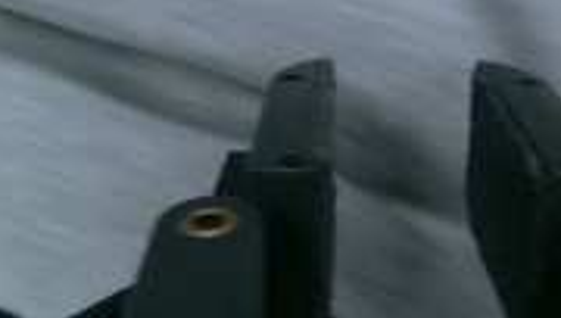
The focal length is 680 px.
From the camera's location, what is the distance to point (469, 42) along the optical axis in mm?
140

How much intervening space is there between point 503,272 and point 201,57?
0.079 meters

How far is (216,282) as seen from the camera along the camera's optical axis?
0.066m

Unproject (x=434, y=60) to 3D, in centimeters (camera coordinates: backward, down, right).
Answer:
(-13.5, -2.0, 3.2)

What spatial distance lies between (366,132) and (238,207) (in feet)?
0.181

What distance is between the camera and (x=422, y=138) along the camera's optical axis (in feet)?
0.415

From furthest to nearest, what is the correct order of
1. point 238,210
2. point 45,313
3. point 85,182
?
1. point 85,182
2. point 45,313
3. point 238,210

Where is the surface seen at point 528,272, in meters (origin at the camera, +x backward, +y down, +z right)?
(-0.079, 0.013, 0.030)

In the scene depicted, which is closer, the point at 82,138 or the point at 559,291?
the point at 559,291

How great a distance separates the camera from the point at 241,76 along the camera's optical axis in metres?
0.137

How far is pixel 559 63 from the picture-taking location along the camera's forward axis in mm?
139

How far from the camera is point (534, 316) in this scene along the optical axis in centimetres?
8.0

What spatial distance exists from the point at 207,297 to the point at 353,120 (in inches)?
2.79

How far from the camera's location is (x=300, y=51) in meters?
0.141

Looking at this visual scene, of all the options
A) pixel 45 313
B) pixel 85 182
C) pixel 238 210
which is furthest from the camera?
pixel 85 182

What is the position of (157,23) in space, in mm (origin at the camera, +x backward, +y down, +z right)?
(-143, -29, -26)

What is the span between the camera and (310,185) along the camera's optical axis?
0.079 metres

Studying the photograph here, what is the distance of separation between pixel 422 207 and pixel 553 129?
39mm

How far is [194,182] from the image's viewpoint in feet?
0.409

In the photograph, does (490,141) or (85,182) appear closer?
(490,141)

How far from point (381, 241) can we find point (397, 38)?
0.159 feet

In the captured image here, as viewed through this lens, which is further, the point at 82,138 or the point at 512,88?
the point at 82,138

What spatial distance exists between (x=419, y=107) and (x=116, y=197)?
60mm
